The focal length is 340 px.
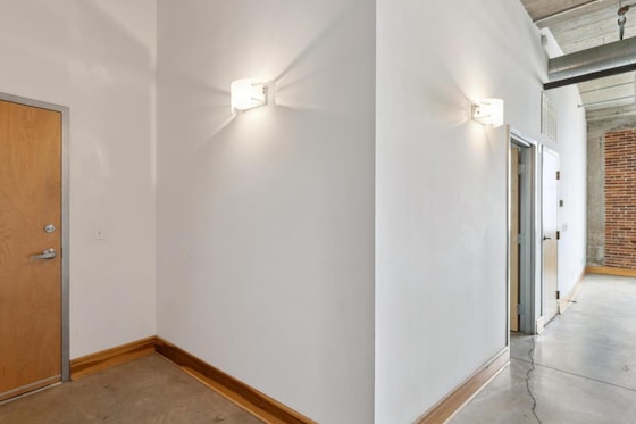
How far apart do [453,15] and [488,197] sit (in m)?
1.38

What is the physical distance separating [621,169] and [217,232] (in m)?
8.75

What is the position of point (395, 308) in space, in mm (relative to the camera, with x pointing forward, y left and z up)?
(1782, -400, -502)

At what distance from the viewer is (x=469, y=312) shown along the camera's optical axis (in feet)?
8.29

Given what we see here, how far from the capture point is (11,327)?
2.31m

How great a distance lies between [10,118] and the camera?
232 centimetres

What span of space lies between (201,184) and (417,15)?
6.15ft

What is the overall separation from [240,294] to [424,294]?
1203 mm

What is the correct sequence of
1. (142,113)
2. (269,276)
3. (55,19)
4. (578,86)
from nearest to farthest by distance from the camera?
(269,276) → (55,19) → (142,113) → (578,86)

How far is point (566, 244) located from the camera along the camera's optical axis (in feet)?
17.4

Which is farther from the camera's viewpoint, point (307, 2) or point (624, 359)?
point (624, 359)

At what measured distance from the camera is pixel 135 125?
3.05 meters

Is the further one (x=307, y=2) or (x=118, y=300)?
(x=118, y=300)

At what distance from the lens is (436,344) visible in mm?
2135

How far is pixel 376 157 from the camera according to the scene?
1.65m

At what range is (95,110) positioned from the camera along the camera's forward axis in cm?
277

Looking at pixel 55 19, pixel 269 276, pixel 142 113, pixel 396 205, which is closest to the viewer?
pixel 396 205

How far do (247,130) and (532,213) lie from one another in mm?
3168

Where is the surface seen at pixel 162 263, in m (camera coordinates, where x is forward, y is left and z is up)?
(3.08, 1.44, -0.48)

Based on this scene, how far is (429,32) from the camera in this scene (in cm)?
209

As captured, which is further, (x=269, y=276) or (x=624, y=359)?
(x=624, y=359)

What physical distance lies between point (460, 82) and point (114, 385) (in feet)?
11.1

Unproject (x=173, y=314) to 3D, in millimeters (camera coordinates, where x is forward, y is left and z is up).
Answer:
(2945, 1288, -908)
